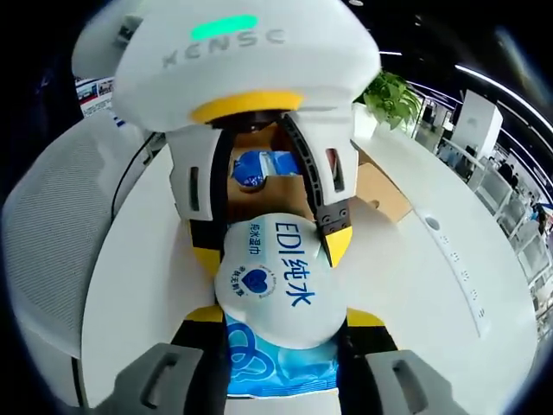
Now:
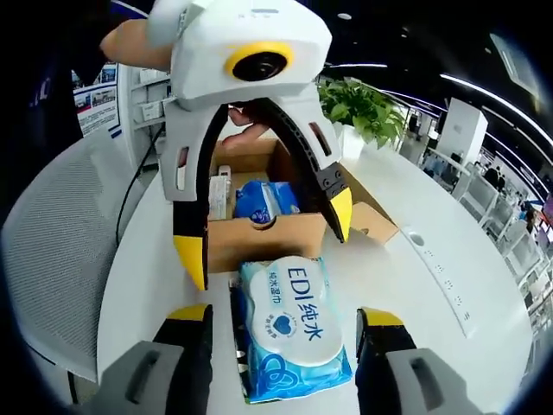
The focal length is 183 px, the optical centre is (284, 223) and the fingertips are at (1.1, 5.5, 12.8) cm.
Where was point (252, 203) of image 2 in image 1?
[248, 171]
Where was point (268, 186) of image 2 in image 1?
[268, 155]
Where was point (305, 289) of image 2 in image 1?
[294, 243]
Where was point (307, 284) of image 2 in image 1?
[297, 238]
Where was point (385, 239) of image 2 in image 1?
[398, 218]
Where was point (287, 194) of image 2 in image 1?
[287, 163]
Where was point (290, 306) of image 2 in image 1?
[271, 260]
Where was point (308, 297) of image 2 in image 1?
[296, 252]
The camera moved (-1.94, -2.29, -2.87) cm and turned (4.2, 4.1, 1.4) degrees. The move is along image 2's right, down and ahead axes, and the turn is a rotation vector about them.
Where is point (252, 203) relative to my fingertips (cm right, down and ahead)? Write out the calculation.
In image 1: (248, 171)
Lens distortion: too large to triangulate
Depth by eye: about 25.5 cm
Right of the camera = (x - centre x) * depth / focal length = (252 - 284) * 25.5 / 183 = -4.5 cm
Down from the camera = (y - centre y) * depth / focal length = (203 - 223) * 25.5 / 183 = -2.8 cm
Offset = (right, down, depth) - fingertips = (-4.5, -2.8, 25.5) - (1.1, 5.5, 12.8) = (-5.6, -8.3, 12.7) cm
Between the fingers? no
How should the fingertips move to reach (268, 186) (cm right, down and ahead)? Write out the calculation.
In image 1: (268, 155)
Lens distortion: too large to triangulate
Depth by eye: about 29.4 cm
Right of the camera = (x - centre x) * depth / focal length = (268 - 284) * 29.4 / 183 = -2.6 cm
Down from the camera = (y - centre y) * depth / focal length = (186 - 223) * 29.4 / 183 = -5.9 cm
Offset = (right, down, depth) - fingertips = (-2.6, -5.9, 29.4) - (1.1, 5.5, 12.8) = (-3.7, -11.4, 16.6) cm
Between the fingers? no
